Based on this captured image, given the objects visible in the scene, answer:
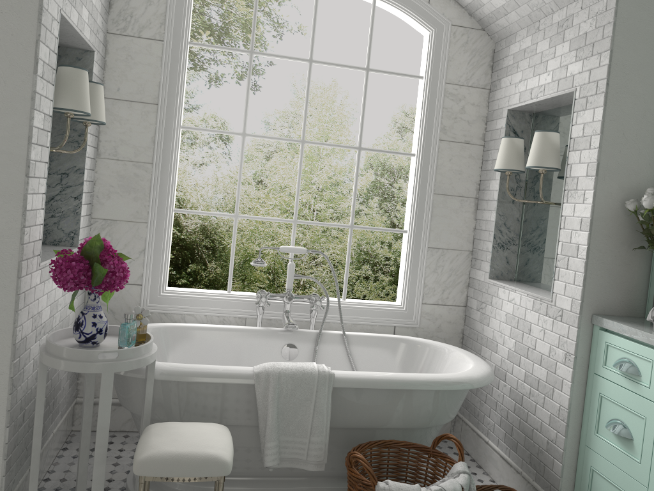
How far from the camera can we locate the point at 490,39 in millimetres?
3846

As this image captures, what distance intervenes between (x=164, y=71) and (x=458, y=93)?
6.29ft

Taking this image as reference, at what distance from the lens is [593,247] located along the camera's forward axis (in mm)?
2726

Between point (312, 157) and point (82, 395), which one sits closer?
point (82, 395)

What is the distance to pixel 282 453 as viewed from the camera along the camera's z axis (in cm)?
255

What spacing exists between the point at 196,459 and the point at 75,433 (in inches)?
70.9

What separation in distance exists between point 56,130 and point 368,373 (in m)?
2.12

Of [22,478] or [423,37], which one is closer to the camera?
[22,478]

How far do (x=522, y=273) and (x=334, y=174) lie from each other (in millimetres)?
5509

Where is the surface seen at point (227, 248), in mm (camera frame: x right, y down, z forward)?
(-1524, 407, 8630)

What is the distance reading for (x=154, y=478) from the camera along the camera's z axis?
204cm

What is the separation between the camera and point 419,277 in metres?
3.84

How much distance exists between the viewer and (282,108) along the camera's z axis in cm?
868

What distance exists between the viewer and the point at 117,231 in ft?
11.3

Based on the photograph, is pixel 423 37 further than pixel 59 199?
Yes

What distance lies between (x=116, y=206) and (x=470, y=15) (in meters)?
2.62

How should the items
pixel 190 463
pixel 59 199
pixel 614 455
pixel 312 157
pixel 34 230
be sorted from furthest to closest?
1. pixel 312 157
2. pixel 59 199
3. pixel 614 455
4. pixel 34 230
5. pixel 190 463

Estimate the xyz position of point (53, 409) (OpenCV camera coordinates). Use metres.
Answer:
(-1.42, 0.98, 2.95)

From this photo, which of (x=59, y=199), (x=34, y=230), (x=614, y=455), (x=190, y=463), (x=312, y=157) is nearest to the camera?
(x=190, y=463)

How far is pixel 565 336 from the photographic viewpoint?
111 inches

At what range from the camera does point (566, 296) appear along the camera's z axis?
2846mm

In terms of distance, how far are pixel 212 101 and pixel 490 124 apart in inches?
219

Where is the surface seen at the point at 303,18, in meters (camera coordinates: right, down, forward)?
(-0.36, -3.11, 8.66)
